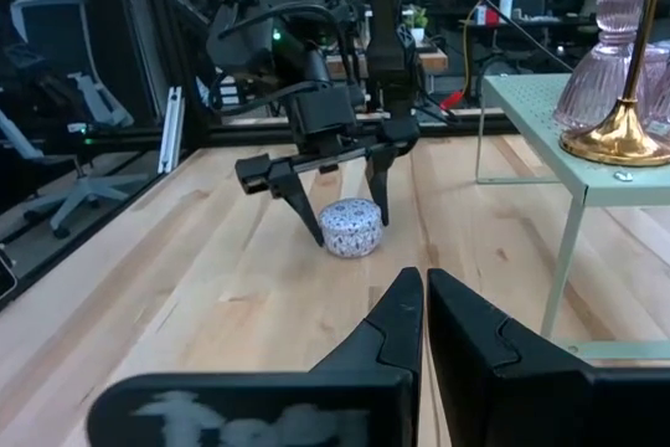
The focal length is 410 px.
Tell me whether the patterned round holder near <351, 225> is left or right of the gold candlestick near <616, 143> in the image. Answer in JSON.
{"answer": "left"}
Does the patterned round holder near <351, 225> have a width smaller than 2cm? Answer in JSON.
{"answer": false}
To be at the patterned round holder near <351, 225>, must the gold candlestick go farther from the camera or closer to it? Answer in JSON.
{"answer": "farther"}
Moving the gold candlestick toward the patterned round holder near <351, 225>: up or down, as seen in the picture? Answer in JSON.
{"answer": "down"}
